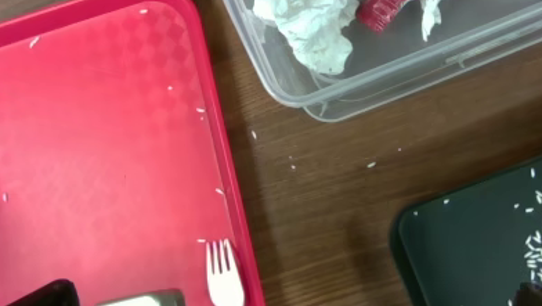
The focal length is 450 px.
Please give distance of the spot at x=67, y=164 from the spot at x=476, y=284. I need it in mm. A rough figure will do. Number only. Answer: 326
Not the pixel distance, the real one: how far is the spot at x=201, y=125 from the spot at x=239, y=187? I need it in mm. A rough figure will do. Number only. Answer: 57
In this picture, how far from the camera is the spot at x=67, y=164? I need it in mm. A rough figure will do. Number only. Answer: 374
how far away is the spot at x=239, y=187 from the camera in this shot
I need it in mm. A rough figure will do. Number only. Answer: 345
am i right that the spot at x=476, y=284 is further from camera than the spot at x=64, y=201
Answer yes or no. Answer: no
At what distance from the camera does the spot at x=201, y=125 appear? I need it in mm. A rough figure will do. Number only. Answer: 351
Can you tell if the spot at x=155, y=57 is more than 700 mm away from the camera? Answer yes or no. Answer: no
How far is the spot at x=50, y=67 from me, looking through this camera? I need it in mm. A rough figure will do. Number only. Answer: 378
